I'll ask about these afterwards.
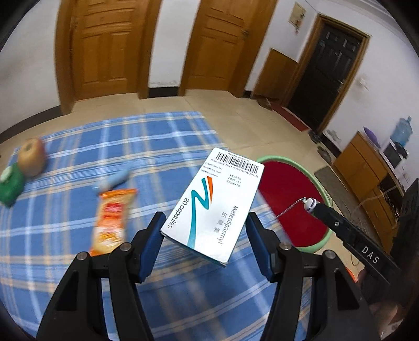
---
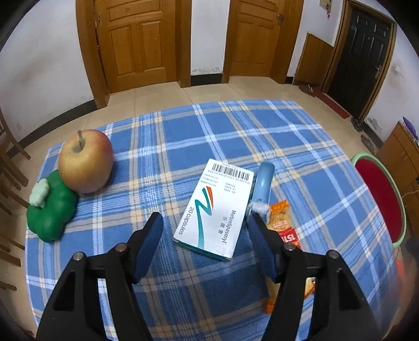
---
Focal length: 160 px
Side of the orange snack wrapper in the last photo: right.
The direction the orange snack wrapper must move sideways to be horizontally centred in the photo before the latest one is right.
